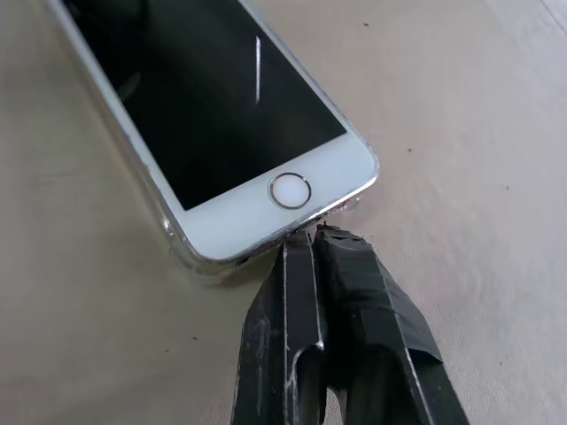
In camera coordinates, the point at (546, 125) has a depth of 0.148 metres.
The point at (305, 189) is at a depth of 0.096 metres.
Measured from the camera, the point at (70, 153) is 0.103 metres away.
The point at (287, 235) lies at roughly 0.089 metres from the camera.
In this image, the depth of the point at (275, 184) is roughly 0.093 metres.
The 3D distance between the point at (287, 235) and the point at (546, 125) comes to 0.134 metres.
